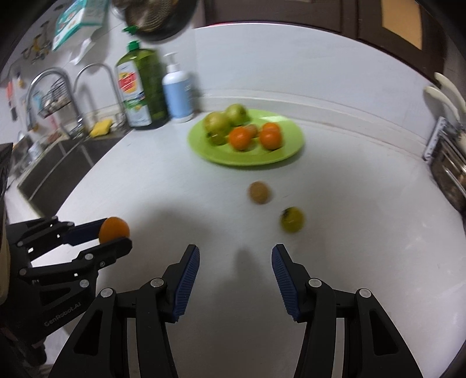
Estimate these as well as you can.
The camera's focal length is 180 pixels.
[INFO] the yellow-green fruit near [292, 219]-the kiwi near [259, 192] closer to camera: The yellow-green fruit.
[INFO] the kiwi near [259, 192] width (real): 3.0 cm.
